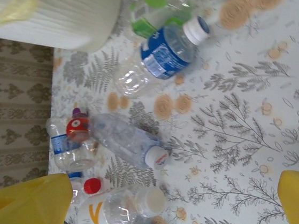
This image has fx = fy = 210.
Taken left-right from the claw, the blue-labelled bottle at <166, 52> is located 0.8 centimeters left.
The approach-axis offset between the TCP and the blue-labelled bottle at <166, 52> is 19.3 centimeters.
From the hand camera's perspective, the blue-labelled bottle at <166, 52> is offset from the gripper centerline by 1.8 centimeters up.
